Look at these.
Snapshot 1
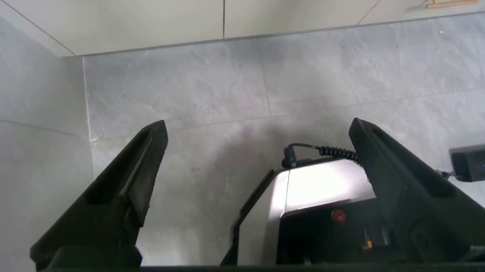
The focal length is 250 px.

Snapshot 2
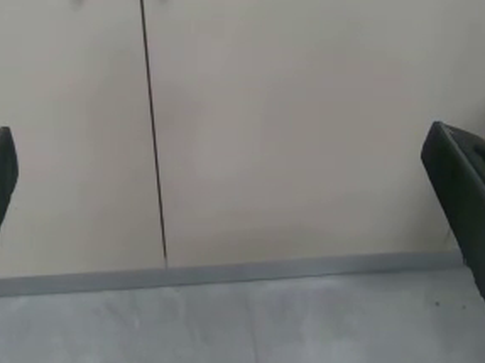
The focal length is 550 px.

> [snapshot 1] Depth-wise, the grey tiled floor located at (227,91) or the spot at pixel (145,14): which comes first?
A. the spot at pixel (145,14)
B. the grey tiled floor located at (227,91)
A.
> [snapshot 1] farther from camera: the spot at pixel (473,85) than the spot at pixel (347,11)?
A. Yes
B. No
A.
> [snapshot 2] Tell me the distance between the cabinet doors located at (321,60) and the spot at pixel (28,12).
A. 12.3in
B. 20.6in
A.
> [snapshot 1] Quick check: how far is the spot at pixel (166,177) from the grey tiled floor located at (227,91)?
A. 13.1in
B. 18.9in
A.
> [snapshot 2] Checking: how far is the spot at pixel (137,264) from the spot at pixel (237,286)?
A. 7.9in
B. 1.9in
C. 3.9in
A.
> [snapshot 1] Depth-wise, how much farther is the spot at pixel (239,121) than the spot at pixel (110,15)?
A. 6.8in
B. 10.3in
B.
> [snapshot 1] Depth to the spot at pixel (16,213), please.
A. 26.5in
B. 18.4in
B.
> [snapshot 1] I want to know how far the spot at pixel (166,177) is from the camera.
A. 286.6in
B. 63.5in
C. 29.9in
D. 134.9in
C.
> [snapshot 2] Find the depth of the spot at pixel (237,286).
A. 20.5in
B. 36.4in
B.
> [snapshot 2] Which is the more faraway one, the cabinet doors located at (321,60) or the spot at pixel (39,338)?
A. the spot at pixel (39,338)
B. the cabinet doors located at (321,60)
A.
